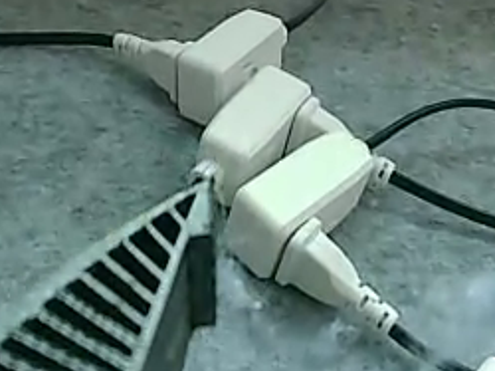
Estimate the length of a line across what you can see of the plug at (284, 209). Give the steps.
Real size ≈ 5.5 cm
Edges: (233, 251), (364, 146)
Apparent size = sqrt((364 - 233)^2 + (251 - 146)^2) = 168 px
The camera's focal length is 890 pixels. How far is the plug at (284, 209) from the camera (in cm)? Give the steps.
Distance from the camera = focal length * real size / apparent size = 890 * 5.5 / 168 = 29.1 cm
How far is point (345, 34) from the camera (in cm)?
41.0
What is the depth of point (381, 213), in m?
0.312
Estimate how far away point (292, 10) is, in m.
0.420
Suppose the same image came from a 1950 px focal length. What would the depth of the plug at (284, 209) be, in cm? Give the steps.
Distance from the camera = focal length * real size / apparent size = 1950 * 5.5 / 168 = 63.8 cm
